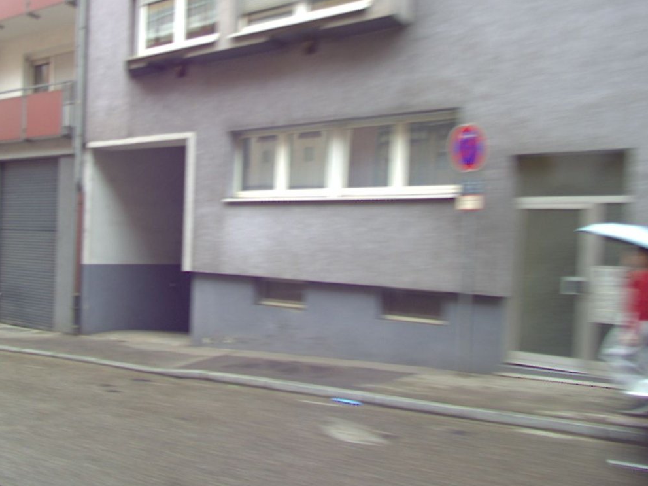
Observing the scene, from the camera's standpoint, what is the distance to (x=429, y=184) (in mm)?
9656

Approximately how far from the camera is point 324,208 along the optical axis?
10.2m

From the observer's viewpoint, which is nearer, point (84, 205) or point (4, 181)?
point (84, 205)

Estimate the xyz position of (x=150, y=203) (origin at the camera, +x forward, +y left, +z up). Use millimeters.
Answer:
(14587, 3974, 901)

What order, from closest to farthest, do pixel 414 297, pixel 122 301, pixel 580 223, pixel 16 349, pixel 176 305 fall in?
pixel 580 223, pixel 414 297, pixel 16 349, pixel 122 301, pixel 176 305

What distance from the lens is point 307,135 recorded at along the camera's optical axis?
438 inches

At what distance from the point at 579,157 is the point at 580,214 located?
2.20 ft

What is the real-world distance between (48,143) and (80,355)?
536cm

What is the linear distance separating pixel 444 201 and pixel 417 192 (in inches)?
22.0

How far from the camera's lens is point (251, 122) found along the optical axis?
10.9 meters

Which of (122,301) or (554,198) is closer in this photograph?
(554,198)

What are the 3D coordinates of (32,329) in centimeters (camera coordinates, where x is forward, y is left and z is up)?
(1406, 667, -192)

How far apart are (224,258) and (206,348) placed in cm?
158

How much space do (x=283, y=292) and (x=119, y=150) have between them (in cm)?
535

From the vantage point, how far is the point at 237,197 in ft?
35.9

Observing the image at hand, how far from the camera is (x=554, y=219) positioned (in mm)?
8738

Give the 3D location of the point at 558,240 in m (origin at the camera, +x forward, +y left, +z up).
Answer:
(8.74, -2.84, 0.03)

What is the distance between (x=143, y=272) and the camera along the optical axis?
14431 mm

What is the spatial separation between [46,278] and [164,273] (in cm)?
273

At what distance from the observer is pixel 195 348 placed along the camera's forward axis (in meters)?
11.3

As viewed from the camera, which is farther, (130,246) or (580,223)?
(130,246)

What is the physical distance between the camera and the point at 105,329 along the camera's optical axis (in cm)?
1340

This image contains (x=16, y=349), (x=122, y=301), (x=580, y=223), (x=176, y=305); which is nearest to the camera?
(x=580, y=223)
